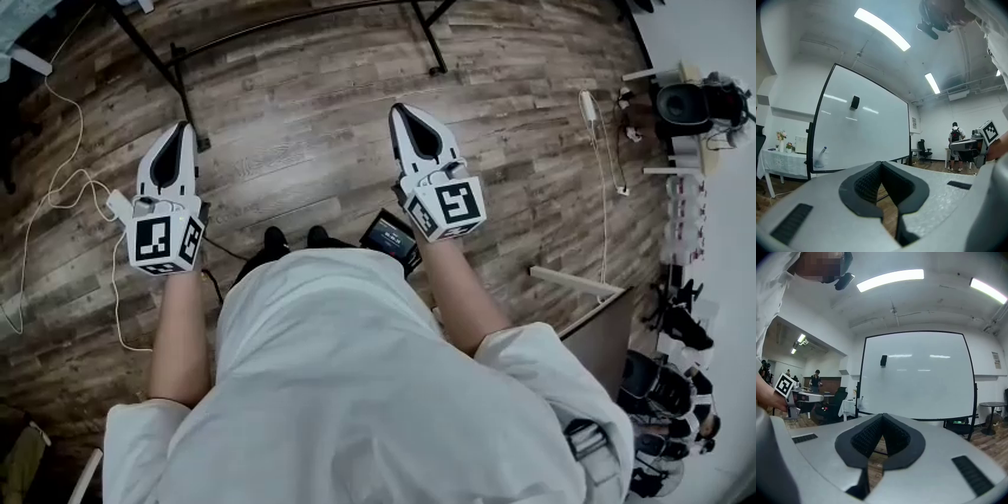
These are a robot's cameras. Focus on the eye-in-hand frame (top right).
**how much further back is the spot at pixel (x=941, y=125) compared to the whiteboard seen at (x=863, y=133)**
2.547 m

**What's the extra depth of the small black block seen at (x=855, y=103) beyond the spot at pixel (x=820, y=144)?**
0.182 m

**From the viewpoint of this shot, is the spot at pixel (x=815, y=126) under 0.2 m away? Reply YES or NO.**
NO

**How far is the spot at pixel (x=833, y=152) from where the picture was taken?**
0.441 m

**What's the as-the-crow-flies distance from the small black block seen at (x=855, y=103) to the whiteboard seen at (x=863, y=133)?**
0.265 m

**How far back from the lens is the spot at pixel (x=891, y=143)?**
0.836 m

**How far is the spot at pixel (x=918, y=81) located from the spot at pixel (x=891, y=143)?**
3.019 m

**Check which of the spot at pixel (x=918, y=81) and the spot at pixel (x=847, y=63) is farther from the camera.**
the spot at pixel (x=918, y=81)

